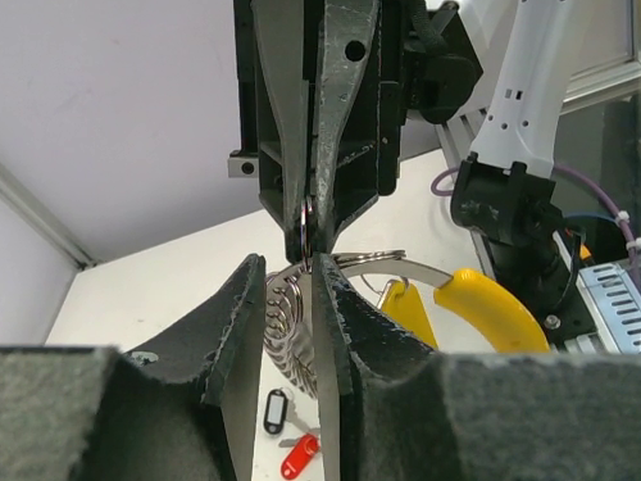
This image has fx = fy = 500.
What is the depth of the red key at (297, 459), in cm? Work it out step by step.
Real size ≈ 5.0 cm
Opposite edges: (283, 478), (316, 436)
Size in pixels = √((316 - 283)² + (478 - 436)²) = 53 px
Distance from the camera = focal length × real size / size in pixels = 500 × 5.0 / 53 = 47.2 cm
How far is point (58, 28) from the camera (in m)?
0.694
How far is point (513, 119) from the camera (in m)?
0.443
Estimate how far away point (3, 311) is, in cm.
82.3
